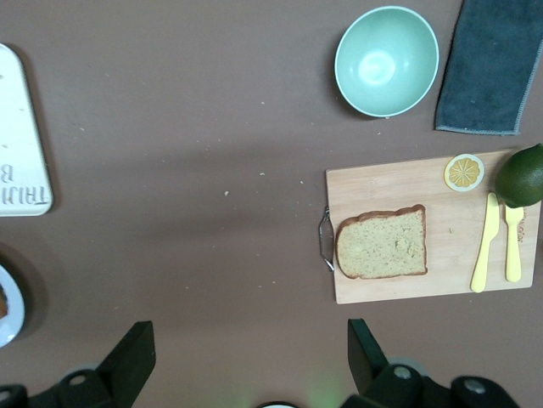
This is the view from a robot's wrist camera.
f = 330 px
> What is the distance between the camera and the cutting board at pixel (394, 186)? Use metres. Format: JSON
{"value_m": 0.509}
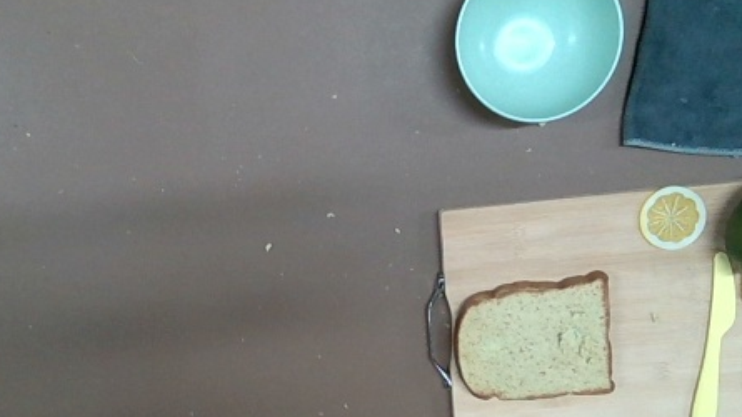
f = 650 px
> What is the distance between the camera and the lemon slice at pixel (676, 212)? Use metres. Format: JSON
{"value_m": 0.577}
